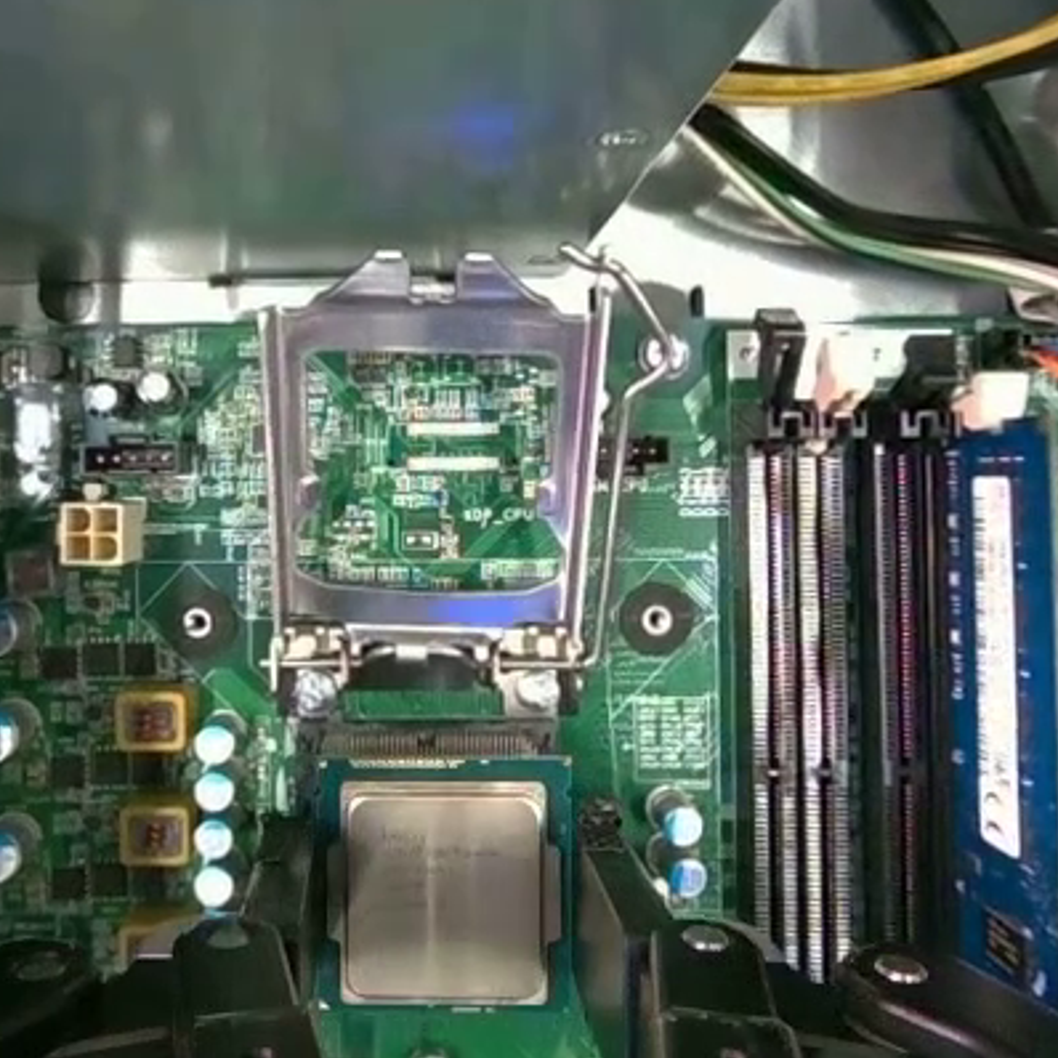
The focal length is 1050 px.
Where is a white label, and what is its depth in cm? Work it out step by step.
Pixel: (990, 490)
Endpoints: (991, 476), (1001, 848)
Span in pixels = sqrt((1001 - 991)^2 + (848 - 476)^2) = 372 px
Real span: about 5.3 cm
Depth = focal length * real span / span in pixels = 1050 * 5.3 / 372 = 15.0 cm
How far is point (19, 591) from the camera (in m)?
0.174
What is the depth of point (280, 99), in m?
0.095
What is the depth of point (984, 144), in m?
0.181
